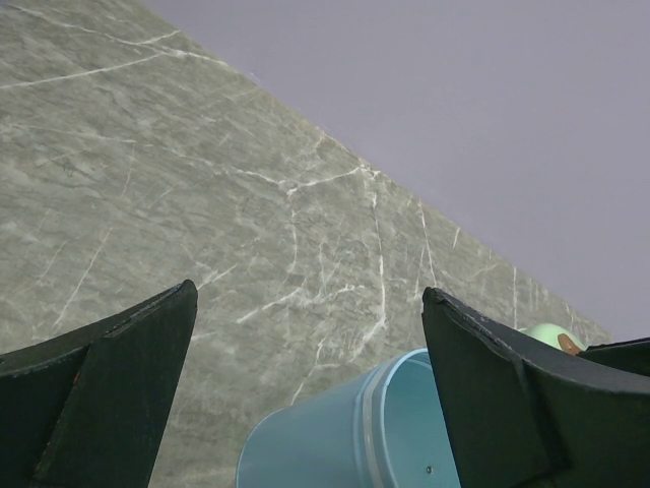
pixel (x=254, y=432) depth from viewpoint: 29.7 cm
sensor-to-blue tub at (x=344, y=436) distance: 19.8 cm
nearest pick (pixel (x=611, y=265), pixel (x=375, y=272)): pixel (x=375, y=272)
